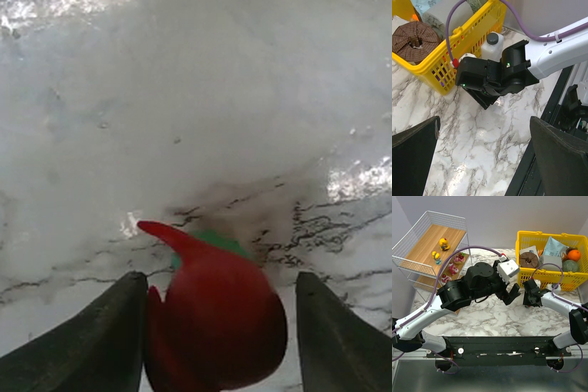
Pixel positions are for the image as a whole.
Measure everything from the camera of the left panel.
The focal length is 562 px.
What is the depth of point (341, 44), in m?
0.152
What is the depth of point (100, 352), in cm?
9.8
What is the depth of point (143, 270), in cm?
17.5
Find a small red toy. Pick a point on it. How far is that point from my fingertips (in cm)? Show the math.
Where the fingertips would meet: at (220, 278), depth ≈ 14.9 cm
Small red toy: at (216, 336), depth ≈ 13.4 cm
Ahead = object depth − fingertip depth = 13.4 − 14.9 = -1.5 cm
Right of the fingertips ≈ 0.0 cm
Down from the fingertips ≈ 1.2 cm
Distance = √(ahead² + right² + down²) = √((-1.5)² + 0.0² + 1.2²) = 1.9 cm
